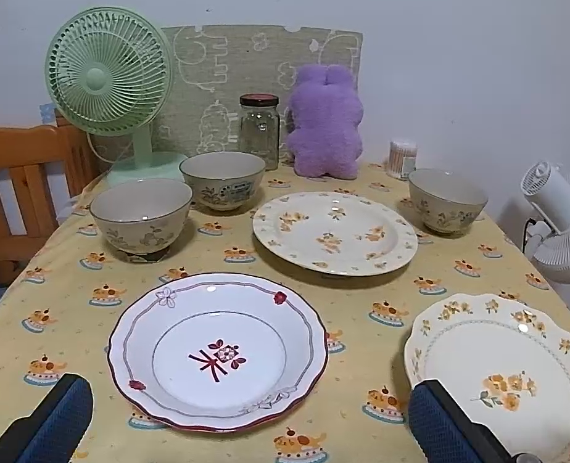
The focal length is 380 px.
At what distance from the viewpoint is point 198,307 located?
1.145 ft

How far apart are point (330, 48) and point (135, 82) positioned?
394 mm

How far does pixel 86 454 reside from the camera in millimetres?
211

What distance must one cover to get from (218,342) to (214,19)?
2.013 feet

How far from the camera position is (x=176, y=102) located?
0.722 meters

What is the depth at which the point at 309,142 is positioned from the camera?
0.675 m

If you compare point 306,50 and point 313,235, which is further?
point 306,50

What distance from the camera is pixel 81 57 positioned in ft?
1.509

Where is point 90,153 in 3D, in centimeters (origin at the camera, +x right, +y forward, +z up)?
(-41.6, 73.4, 17.9)

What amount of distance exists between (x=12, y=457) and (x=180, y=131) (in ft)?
2.496

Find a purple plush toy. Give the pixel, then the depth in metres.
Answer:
(325, 129), 0.666 metres

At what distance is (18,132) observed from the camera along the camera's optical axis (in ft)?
2.207

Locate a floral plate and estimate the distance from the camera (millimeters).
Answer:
(335, 231), 511 millimeters

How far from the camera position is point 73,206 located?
2.357 feet

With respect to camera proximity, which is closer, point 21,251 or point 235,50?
point 235,50

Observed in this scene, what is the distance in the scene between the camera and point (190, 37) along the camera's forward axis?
0.660 metres

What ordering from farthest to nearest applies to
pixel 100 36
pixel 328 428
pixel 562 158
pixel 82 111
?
pixel 562 158, pixel 82 111, pixel 100 36, pixel 328 428

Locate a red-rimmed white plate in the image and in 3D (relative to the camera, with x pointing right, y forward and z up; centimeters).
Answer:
(217,352), at (-5.7, 31.1, -10.4)

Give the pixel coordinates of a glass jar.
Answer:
(260,129)

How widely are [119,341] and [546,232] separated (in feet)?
2.847

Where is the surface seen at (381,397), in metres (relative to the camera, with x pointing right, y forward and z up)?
(0.082, 0.284, -0.134)

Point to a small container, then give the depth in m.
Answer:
(403, 156), 0.706 m

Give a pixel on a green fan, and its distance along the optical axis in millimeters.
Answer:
(109,83), 483 millimeters
